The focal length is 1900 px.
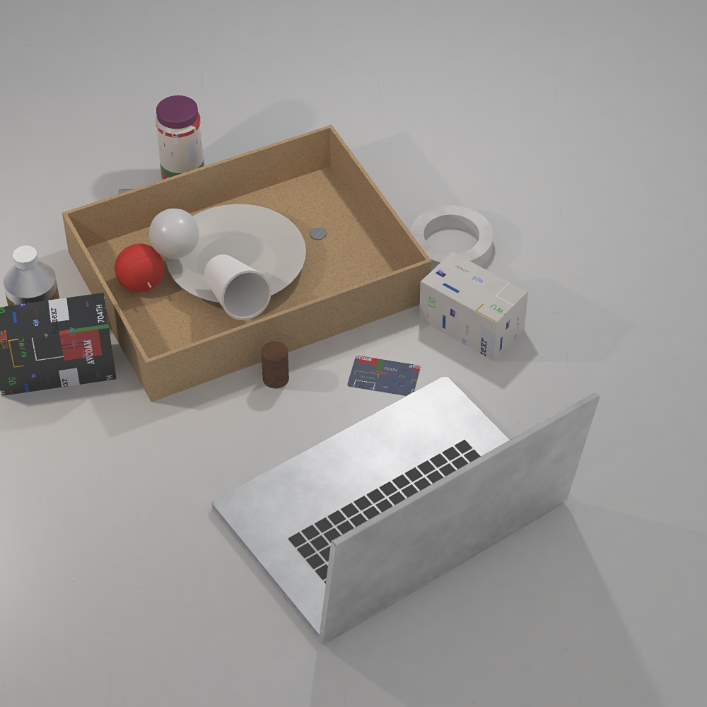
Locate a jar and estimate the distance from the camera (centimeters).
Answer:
(179, 136), 257.6 centimeters

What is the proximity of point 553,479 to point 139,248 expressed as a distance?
2.143ft

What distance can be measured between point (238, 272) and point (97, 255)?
261 mm

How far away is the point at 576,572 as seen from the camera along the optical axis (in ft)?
7.319

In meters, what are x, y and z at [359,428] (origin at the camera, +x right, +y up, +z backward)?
(0.007, -0.094, -2.363)

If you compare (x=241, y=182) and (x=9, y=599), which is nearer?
(x=9, y=599)

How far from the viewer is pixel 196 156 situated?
2.617m

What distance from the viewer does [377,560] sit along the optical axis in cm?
207.3

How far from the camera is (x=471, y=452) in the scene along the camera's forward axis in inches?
91.95

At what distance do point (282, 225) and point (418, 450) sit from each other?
0.425 meters

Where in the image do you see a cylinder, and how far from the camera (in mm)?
[275, 365], 2390 mm

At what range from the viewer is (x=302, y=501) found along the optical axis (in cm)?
228.7

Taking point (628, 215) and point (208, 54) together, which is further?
point (208, 54)

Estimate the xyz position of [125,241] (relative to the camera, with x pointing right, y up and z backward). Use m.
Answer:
(-0.312, 0.154, -2.600)

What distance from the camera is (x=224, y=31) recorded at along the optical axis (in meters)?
2.910

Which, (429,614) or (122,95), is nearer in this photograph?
(429,614)

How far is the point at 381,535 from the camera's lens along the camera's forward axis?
2030mm

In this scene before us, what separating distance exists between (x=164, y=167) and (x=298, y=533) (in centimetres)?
63.5

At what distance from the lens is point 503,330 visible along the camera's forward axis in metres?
2.428
